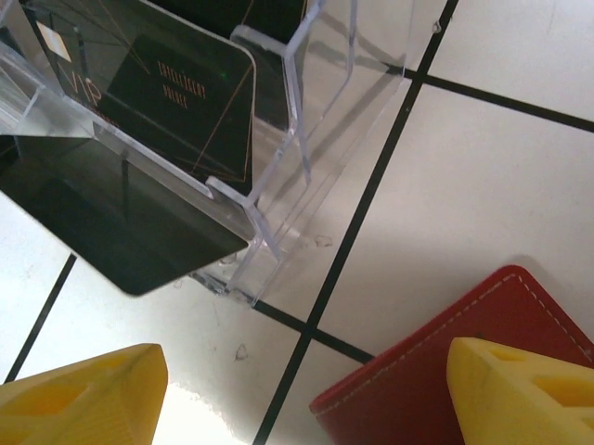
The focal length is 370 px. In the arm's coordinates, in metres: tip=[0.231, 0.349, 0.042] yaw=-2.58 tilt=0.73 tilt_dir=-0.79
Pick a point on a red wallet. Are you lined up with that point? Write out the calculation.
Red wallet: at (394, 402)
Spot straight below the gripper: (322, 350)
Error right in the picture ≈ 0.022 m
Error up in the picture ≈ -0.015 m
Picture right, in the arm's axes = (cos(yaw), sin(yaw)) = (cos(-2.58), sin(-2.58)) = (-0.846, -0.533)
Picture up, in the arm's axes = (-sin(yaw), cos(yaw)) = (0.533, -0.846)
Move = error right × picture right + error up × picture up = 0.022 × (-0.846, -0.533) + (-0.015) × (0.533, -0.846) = (-0.027, 0.001) m
Goal = tip + move = (0.231, 0.349) + (-0.027, 0.001) = (0.204, 0.350) m
Length of the move = √((-0.027)² + 0.001²) = 0.027 m
Lined up (within 0.02 m)? 0.027 ≥ 0.02, so no
